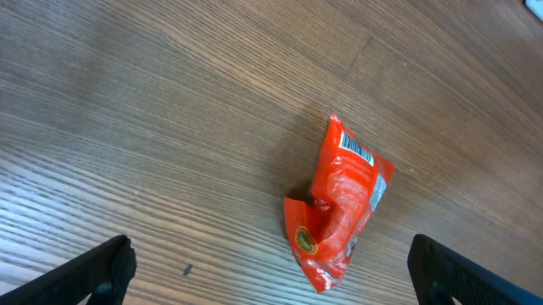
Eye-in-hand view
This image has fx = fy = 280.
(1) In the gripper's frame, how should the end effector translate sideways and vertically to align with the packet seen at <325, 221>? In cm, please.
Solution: 4.9 cm right / 9.6 cm down.
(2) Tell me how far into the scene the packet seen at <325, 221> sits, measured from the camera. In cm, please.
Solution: 25.4 cm.
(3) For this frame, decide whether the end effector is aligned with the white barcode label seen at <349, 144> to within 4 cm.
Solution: No.
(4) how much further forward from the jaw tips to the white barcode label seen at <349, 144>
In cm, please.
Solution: 15.8 cm.
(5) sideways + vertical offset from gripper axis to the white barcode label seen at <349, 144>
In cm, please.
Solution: 7.0 cm right / 3.1 cm down.
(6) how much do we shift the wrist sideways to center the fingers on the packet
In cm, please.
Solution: 4.9 cm right.
